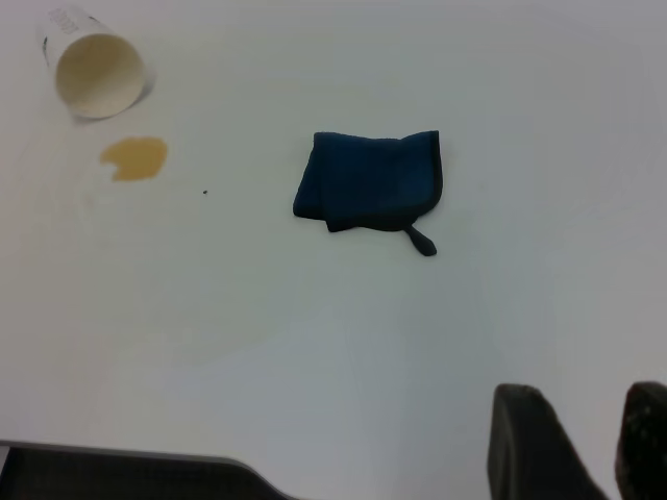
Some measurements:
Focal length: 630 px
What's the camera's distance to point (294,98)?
Its depth is about 675 mm.

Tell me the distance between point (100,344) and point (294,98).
321 mm

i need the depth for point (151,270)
I'd say 563 mm.

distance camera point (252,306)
That's 536 mm.

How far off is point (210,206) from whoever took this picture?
Approximately 599 mm.

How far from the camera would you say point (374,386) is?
The camera is 489 mm from point (374,386).

